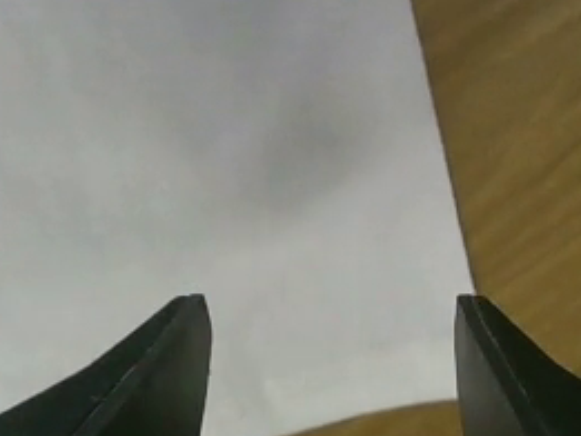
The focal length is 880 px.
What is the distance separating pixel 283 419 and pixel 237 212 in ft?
0.231

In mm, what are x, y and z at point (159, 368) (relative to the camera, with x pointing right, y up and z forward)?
(-17, -19, 116)

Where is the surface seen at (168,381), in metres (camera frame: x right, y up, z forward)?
(-0.016, -0.022, 0.121)

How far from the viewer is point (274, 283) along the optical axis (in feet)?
0.661

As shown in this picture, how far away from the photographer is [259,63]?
16.6 cm

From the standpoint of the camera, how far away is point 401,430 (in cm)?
23.9

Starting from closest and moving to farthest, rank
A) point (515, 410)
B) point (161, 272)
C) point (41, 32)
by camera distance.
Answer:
point (515, 410) → point (41, 32) → point (161, 272)

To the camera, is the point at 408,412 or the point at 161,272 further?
the point at 408,412

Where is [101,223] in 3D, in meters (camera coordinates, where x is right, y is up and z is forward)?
(-0.039, -0.001, 0.187)

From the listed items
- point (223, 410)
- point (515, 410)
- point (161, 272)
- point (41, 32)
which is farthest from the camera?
point (223, 410)

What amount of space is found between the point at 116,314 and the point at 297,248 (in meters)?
0.044

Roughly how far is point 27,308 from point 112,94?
5.9 cm

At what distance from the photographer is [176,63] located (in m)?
0.165

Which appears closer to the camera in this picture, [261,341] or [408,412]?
[261,341]

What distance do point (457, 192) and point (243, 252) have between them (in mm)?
49

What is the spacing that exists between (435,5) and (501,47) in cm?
1.7

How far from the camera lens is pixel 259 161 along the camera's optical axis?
18.0 cm

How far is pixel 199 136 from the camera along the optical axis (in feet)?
0.575

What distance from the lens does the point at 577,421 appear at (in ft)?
0.290

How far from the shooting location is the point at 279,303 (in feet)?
0.673

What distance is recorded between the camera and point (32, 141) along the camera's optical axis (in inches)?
6.82

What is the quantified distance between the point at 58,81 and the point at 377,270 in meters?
0.081

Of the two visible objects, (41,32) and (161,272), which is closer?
(41,32)
